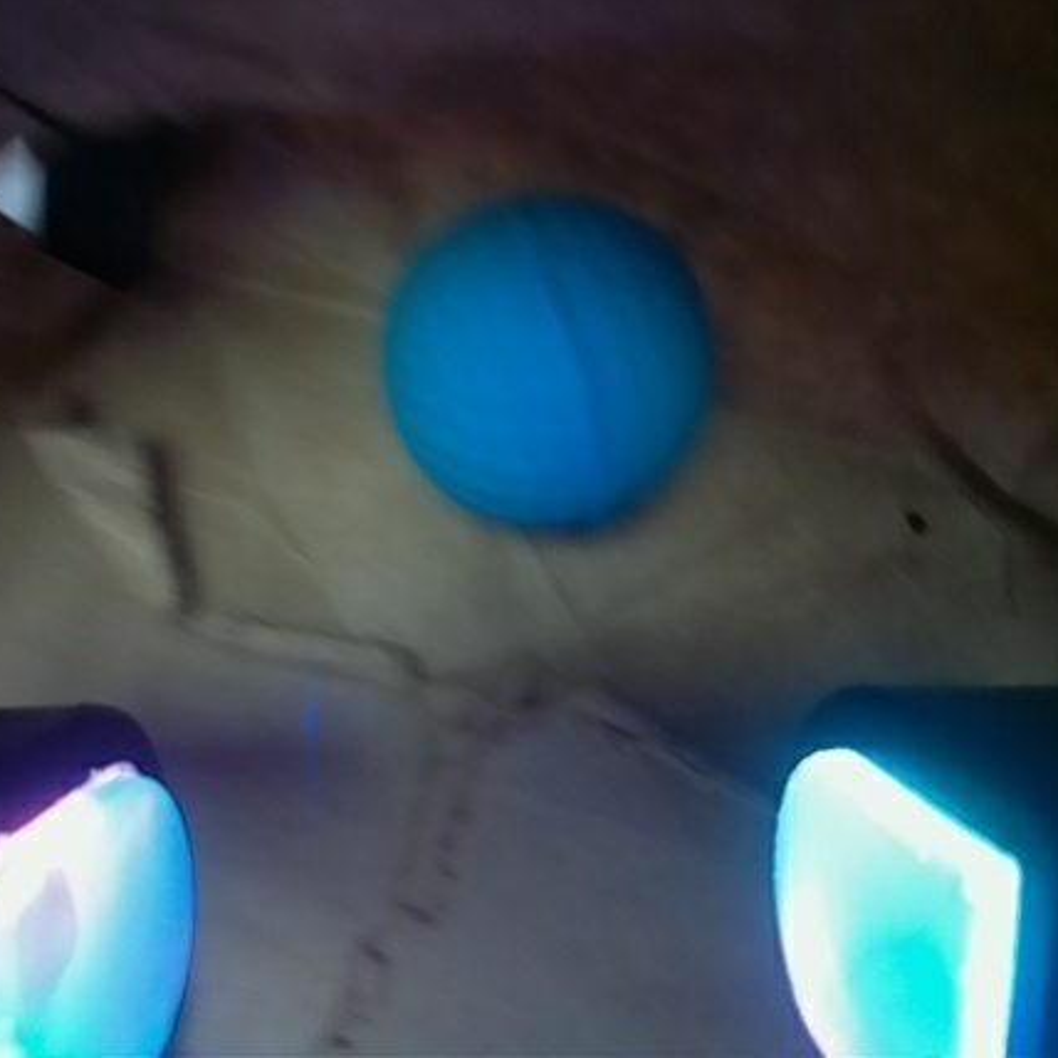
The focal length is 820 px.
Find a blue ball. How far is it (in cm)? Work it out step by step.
Location: (550, 327)
Edges: (550, 196), (550, 527)
Apparent size = 527 − 196 = 331 px
Physical size ≈ 3.7 cm
Distance = focal length × physical size ÷ apparent size = 820 × 3.7 ÷ 331 = 9.2 cm
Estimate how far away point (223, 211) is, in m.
0.114
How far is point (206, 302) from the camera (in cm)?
11.6
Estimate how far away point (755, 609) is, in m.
0.109
